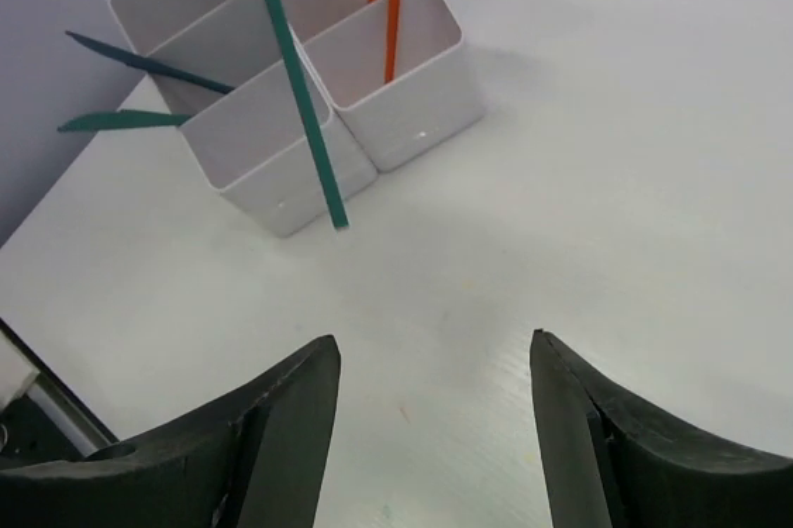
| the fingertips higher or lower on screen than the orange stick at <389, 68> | lower |
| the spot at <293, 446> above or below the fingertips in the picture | below |
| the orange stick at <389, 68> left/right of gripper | left |
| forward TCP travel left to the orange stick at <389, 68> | 25.8 centimetres |
